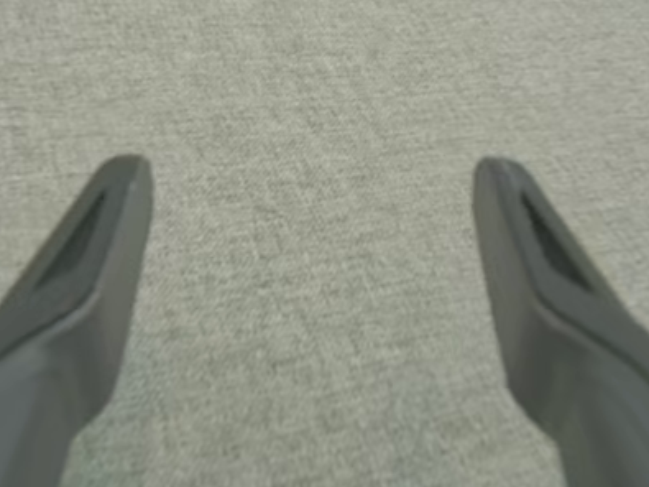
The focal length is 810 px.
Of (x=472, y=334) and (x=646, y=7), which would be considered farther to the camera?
(x=646, y=7)

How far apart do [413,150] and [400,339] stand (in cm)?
5.0

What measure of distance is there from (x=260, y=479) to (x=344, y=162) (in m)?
0.071

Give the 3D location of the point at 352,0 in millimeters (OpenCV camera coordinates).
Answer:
(8, -66, 211)

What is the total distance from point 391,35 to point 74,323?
147mm

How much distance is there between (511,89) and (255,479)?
124mm

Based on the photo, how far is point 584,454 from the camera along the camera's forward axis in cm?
7.6

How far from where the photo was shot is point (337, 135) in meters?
0.174

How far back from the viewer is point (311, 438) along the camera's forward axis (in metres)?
0.130

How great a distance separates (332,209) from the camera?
6.31 inches

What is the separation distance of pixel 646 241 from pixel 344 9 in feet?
0.308

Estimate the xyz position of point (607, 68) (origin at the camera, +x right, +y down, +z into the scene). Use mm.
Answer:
(79, -49, 224)

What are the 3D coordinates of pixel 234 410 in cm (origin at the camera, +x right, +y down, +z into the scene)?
(-1.4, 2.6, 12.8)

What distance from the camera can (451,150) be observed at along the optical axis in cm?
18.2

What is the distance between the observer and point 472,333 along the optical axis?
151 mm

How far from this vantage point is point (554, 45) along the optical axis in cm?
22.4

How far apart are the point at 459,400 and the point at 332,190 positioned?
0.158 feet

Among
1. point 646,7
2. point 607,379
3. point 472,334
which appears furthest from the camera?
point 646,7

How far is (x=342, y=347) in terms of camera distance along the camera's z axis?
14.1 centimetres

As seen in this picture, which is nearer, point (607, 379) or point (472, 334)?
point (607, 379)

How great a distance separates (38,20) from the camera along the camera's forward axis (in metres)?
0.172

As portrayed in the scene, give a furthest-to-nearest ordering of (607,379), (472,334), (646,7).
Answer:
(646,7), (472,334), (607,379)
